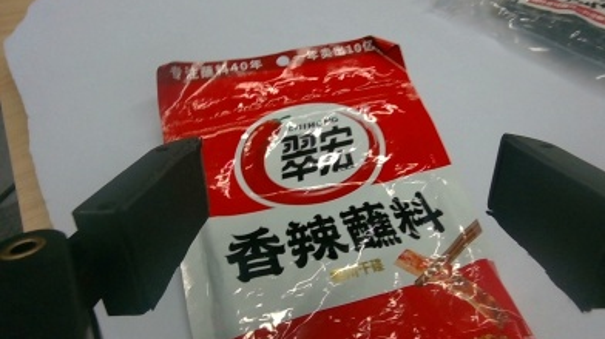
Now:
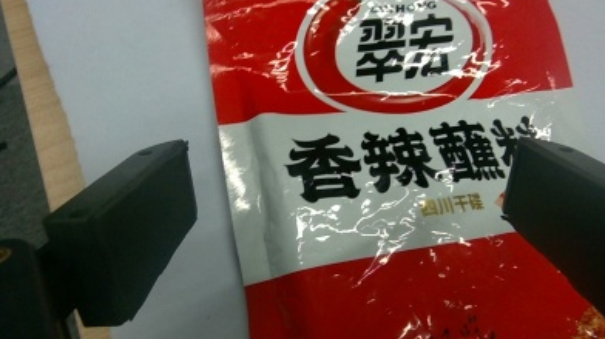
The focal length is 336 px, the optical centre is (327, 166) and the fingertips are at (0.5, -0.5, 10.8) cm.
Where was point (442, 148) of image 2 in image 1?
[349, 226]
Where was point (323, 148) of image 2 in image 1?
[255, 239]
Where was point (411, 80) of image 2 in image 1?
[325, 176]
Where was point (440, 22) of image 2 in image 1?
[342, 131]
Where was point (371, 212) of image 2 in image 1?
[292, 284]
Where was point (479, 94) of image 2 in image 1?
[379, 179]
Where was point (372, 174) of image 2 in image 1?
[294, 254]
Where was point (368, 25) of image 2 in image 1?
[287, 140]
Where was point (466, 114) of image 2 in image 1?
[369, 197]
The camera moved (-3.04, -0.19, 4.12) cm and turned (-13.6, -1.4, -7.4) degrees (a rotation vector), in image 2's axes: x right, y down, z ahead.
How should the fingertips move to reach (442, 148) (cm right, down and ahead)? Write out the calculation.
Match in image 1: (349, 226)
Lens distortion: small
Corrected for the turn = (349, 226) rotated by (13.6, 1.4, 7.4) degrees = (354, 149)
Disparity in x = 354 − 442 = -88 px
Pixels from centre = 354 − 327 = 27 px
Depth = (focal length × move right − pixels from centre × move ahead) / disparity = (336 × (-3.04) − 27 × 4.12) / (-88) = (-1021.44 − 111.24) / (-88) = -1132.68 / (-88) = 12.9 cm
Right of the camera = (x − centre x) × depth / focal length = (442 − 327) × 12.9 / 336 = 4.4 cm
Down from the camera = (y − centre y) × depth / focal length = (148 − 166) × 12.9 / 336 = -0.7 cm
From the fingertips = (right, down, depth) − fingertips = (4.4, -0.7, 12.9) − (0.5, -0.5, 10.8) = (3.9, -0.2, 2.1) cm
Is that point where the fingertips would close? no
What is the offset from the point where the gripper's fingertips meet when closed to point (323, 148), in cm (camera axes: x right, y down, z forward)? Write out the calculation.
Match in image 1: (255, 239)
Lens distortion: small
Corrected for the turn = (255, 239) rotated by (13.6, 1.4, 7.4) degrees = (261, 149)
Disparity in x = 261 − 323 = -62 px
Pixels from centre = 261 − 327 = -66 px
Depth = (focal length × move right − pixels from centre × move ahead) / disparity = (336 × (-3.04) − (-66) × 4.12) / (-62) = (-1021.44 − (-271.92)) / (-62) = -749.52 / (-62) = 12.1 cm
Right of the camera = (x − centre x) × depth / focal length = (323 − 327) × 12.1 / 336 = -0.1 cm
Down from the camera = (y − centre y) × depth / focal length = (148 − 166) × 12.1 / 336 = -0.6 cm
From the fingertips = (right, down, depth) − fingertips = (-0.1, -0.6, 12.1) − (0.5, -0.5, 10.8) = (-0.6, -0.1, 1.3) cm
Is that point where the fingertips would close? maybe
